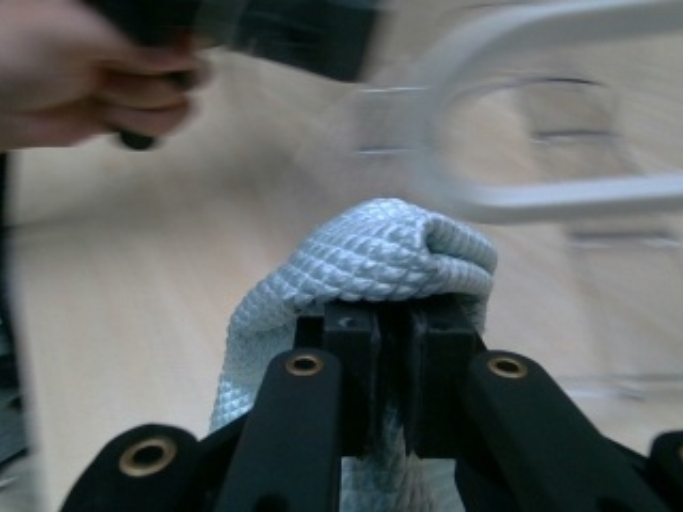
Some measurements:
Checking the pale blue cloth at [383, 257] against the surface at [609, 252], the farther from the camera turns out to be the surface at [609, 252].
